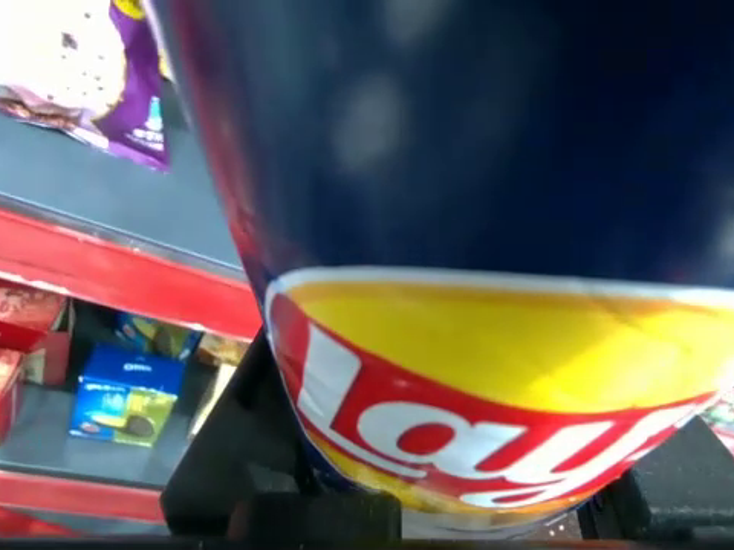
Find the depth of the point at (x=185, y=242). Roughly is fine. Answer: 13 inches
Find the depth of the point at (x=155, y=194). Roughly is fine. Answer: 14 inches
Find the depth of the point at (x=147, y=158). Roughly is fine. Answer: 14 inches
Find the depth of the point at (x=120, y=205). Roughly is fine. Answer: 13 inches
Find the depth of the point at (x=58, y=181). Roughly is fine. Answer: 12 inches
